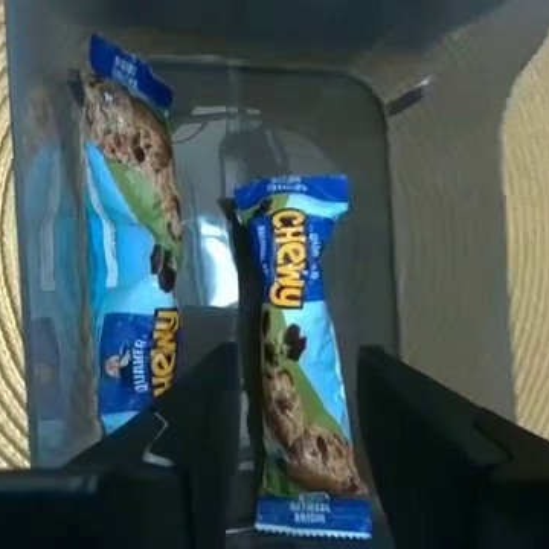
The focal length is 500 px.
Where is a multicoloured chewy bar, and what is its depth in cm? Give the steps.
Pixel: (133, 191)
Opposite edges: (91, 234), (181, 230)
Size in the image = √((181 - 91)² + (234 - 230)²) = 90 px
Actual size ≈ 2.7 cm
Depth = focal length × actual size / size in the image = 500 × 2.7 / 90 = 15.0 cm
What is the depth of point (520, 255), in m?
0.227
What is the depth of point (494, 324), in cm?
16.1
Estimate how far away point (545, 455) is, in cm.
6.0
